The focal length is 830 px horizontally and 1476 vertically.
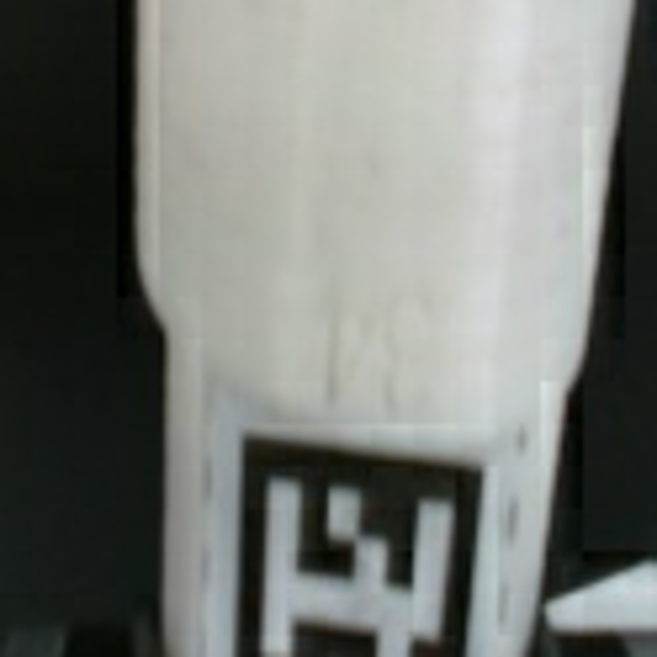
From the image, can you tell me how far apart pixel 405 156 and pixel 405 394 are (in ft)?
0.035

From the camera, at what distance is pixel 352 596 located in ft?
0.227

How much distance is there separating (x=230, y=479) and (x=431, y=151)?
0.022 m

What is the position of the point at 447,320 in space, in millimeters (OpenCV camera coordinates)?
(9, 0, 64)

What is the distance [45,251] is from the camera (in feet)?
0.339

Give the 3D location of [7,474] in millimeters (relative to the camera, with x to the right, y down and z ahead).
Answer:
(-42, 11, 109)

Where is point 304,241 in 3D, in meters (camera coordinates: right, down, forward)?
(-0.002, -0.004, 0.063)

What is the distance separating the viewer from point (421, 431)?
66 mm

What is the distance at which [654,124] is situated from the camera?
11.2cm

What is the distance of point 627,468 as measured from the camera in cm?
12.3

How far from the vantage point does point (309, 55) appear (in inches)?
2.36

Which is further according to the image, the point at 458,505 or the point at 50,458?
the point at 50,458

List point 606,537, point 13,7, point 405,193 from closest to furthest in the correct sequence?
point 405,193, point 13,7, point 606,537

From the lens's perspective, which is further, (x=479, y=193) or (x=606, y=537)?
(x=606, y=537)

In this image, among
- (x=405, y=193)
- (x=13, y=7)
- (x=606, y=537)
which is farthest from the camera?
(x=606, y=537)

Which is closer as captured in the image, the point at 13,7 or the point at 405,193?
the point at 405,193

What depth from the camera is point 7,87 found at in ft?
0.324

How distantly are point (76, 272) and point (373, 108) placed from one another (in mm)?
57

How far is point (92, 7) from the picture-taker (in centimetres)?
9.8

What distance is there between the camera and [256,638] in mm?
71

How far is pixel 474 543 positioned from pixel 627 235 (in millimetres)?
58

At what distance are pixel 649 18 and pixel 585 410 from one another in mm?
31
